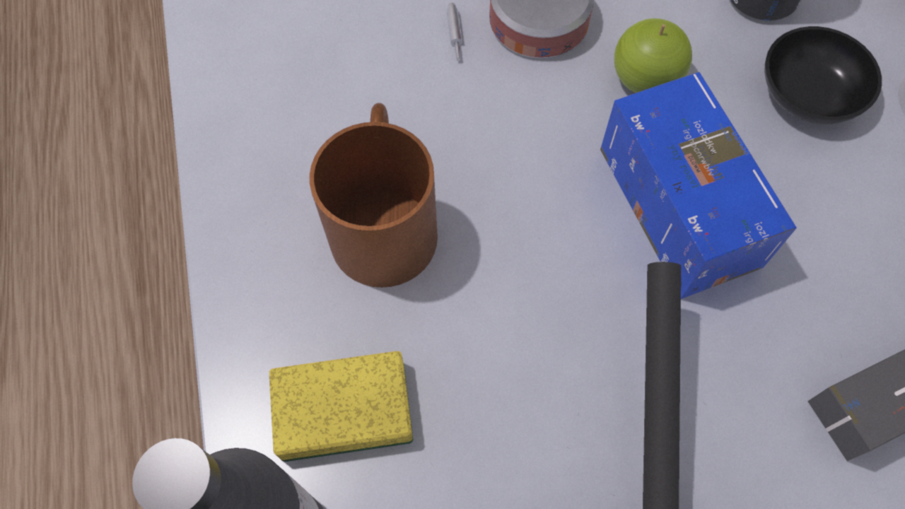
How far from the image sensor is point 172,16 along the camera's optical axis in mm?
710

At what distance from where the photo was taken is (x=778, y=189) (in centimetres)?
63.6

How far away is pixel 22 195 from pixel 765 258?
56.77 inches

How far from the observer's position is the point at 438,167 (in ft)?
2.119

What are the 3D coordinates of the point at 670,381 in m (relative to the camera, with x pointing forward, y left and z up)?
(0.511, -0.135, -0.079)

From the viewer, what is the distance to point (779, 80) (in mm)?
671

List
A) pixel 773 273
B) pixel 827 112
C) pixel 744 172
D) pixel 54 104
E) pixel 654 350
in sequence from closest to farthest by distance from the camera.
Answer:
1. pixel 654 350
2. pixel 744 172
3. pixel 773 273
4. pixel 827 112
5. pixel 54 104

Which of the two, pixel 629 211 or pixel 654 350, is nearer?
pixel 654 350

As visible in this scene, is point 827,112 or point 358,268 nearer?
point 358,268

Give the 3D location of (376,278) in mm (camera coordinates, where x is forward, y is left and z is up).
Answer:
(590, 54, -17)

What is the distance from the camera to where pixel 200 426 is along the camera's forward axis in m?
1.388

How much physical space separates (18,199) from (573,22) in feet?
4.264

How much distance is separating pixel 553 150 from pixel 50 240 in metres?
1.211

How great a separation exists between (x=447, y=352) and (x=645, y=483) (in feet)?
0.530

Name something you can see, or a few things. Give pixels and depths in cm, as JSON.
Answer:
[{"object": "box", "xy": [693, 184], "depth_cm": 56.0}, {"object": "mug", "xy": [376, 193], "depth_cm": 63.2}]

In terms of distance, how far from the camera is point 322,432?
21.01 inches

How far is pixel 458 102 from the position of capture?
671 millimetres

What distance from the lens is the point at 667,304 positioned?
52.2 cm
